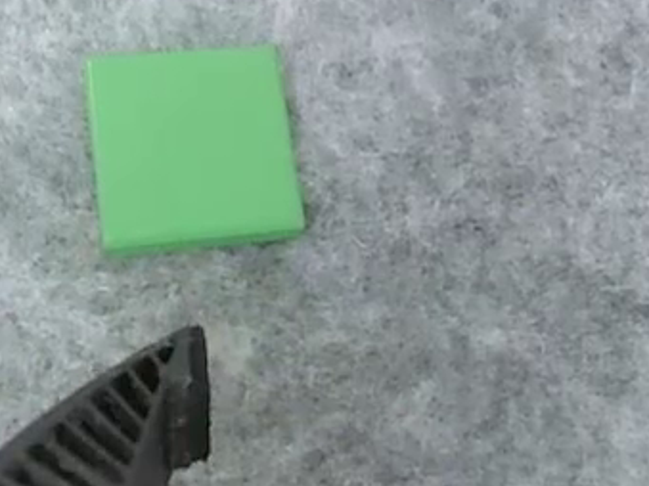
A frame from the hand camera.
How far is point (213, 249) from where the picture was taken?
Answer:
16 cm
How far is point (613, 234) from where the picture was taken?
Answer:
18 cm
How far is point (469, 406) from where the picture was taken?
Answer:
16 cm
